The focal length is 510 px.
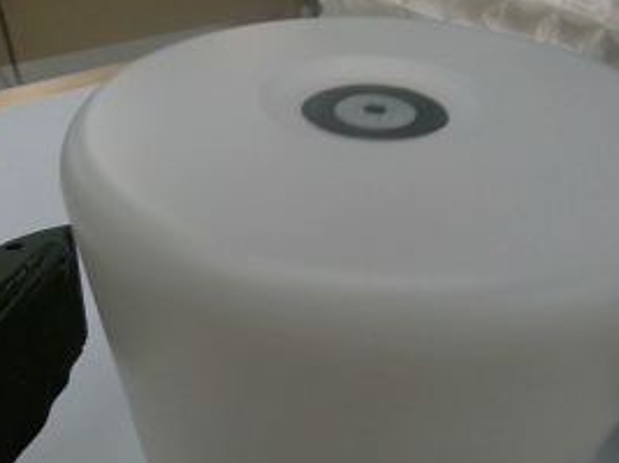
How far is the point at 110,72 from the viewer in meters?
0.445

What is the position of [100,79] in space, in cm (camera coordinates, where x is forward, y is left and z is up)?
(42.4, 18.0, 13.1)

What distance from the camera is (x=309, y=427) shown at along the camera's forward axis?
5.1 cm

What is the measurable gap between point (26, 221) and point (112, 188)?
0.227 m

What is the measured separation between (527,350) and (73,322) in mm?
70

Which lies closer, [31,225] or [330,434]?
[330,434]

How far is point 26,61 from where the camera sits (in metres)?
1.398

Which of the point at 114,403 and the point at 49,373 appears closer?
the point at 49,373

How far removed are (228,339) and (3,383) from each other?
0.136 ft

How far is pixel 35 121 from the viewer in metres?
0.330

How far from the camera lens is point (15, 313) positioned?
0.223 feet

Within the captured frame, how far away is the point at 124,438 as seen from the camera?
0.513ft

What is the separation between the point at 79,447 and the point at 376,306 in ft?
0.487

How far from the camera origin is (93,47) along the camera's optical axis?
4.912 ft

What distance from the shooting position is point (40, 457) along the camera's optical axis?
150 mm

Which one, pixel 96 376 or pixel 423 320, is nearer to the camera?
pixel 423 320

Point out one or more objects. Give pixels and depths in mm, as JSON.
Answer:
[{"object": "upright white cylinder", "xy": [399, 281], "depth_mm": 44}]

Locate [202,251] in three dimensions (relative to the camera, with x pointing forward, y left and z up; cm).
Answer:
(4.6, 1.0, -0.2)
